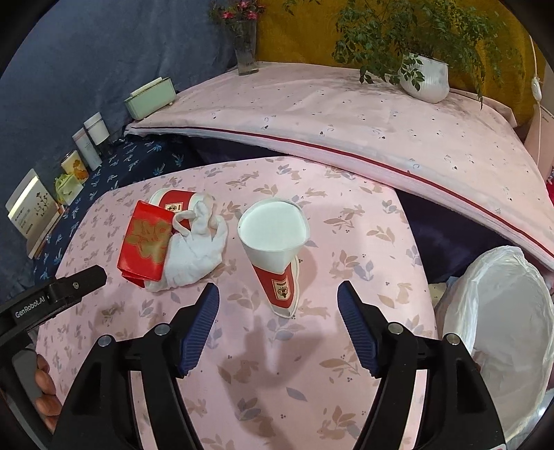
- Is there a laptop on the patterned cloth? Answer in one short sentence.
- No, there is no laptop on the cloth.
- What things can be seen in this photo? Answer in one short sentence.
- There are red and white objects on a patterned cloth, a crumpled white item, plants, a white bin and black gripper parts.
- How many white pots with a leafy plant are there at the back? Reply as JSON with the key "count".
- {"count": 1}
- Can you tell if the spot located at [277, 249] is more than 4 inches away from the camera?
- Yes
